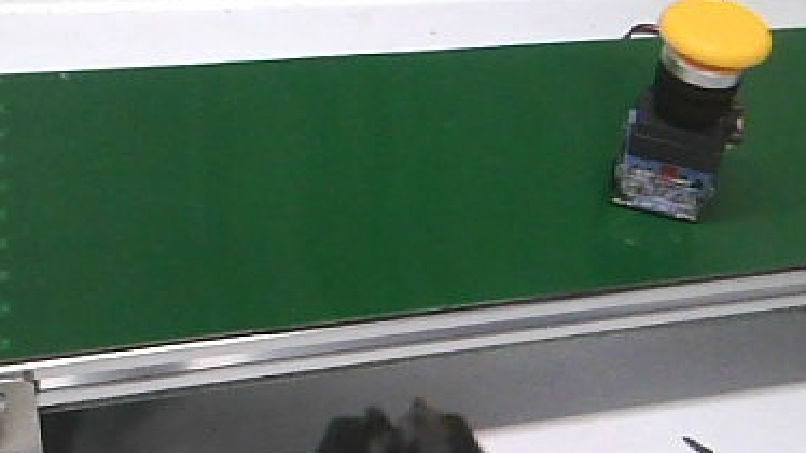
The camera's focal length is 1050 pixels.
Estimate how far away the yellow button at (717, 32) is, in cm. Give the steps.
Real span ≈ 3.8 cm
Endpoints: (660, 32), (770, 32)
Span in the image = 770 − 660 = 110 px
Distance = focal length × real span / span in the image = 1050 × 3.8 / 110 = 36.3 cm
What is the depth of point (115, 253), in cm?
35.4
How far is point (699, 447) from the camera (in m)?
0.411
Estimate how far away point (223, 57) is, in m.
0.564
